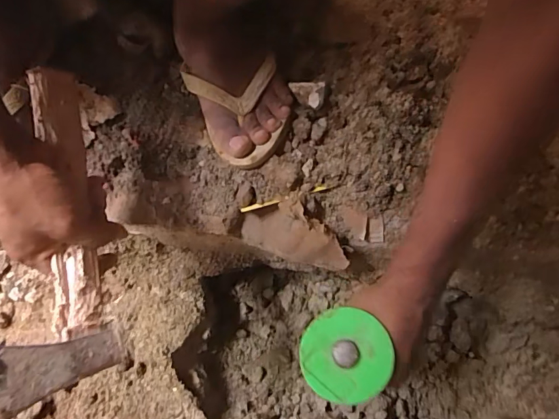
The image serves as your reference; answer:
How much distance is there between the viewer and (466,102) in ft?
1.075

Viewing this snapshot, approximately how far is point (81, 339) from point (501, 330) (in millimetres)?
582

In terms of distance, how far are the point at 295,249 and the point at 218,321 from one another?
0.222 m

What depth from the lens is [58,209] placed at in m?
0.342

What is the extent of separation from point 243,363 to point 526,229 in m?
0.433

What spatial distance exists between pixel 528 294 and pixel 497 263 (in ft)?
0.313

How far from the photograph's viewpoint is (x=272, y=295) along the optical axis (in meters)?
0.658

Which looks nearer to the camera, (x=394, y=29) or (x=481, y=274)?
(x=394, y=29)

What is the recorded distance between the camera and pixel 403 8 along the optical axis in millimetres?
497

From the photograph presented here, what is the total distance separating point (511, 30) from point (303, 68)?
11.20 inches

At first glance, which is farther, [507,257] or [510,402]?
[510,402]

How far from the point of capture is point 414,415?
2.014ft

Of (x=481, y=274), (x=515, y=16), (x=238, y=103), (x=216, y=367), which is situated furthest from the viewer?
(x=216, y=367)

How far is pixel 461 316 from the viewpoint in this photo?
0.654 metres

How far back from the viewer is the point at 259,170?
1.571 feet

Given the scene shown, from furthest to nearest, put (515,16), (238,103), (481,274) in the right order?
(481,274) > (238,103) > (515,16)

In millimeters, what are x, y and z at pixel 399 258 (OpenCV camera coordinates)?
(103, 42, 364)

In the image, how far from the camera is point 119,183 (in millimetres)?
489

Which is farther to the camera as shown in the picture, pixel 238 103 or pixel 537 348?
pixel 537 348

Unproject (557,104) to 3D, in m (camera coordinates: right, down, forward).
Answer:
(0.198, -0.075, 0.304)

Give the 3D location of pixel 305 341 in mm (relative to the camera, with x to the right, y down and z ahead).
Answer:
(23, 112, 357)

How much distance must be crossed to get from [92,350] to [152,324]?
0.209 metres

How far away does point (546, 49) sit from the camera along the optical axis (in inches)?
11.29
